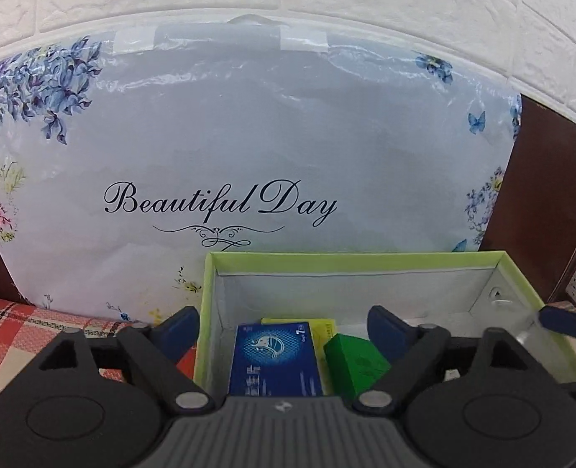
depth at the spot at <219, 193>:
20.8 cm.
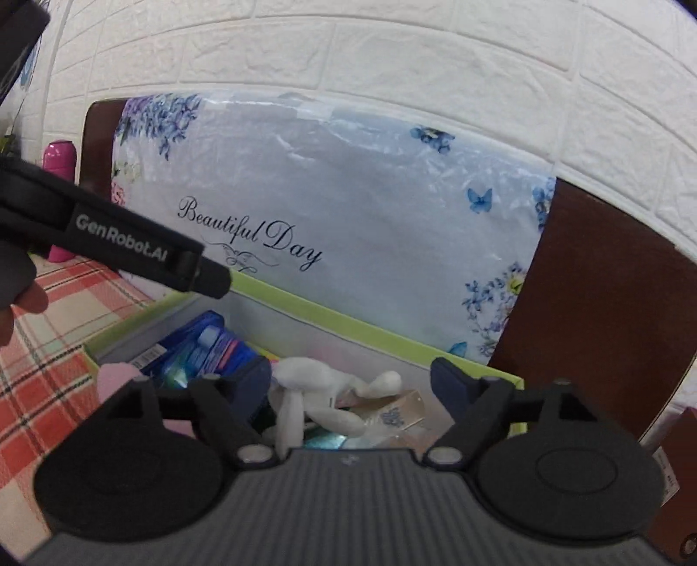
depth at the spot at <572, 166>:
18.9 cm.
